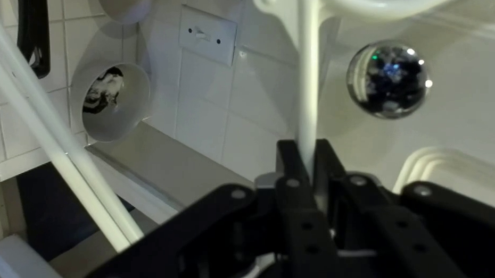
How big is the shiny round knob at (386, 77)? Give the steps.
Physical size ≈ 3.1 cm
Endpoints: (359, 50), (417, 108)
Size in pixels = √((417 - 359)² + (108 - 50)²) = 82 px
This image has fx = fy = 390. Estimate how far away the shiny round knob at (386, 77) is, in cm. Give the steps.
Distance from the camera = focal length · physical size / size in pixels = 390 · 3.1 / 82 = 14.7 cm
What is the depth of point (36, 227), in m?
1.898
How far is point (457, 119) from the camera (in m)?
0.154
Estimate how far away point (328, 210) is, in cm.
14.1
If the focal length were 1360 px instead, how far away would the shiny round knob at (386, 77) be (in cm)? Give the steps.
Distance from the camera = focal length · physical size / size in pixels = 1360 · 3.1 / 82 = 51.4 cm
